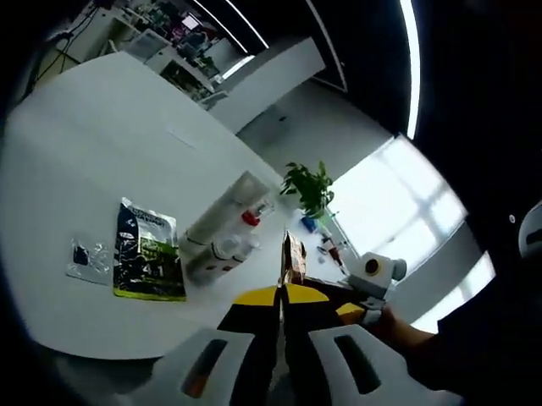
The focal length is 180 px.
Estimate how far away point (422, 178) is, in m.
1.95
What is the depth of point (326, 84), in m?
3.17
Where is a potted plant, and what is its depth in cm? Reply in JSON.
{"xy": [306, 184], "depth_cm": 107.6}
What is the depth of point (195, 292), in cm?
24.6
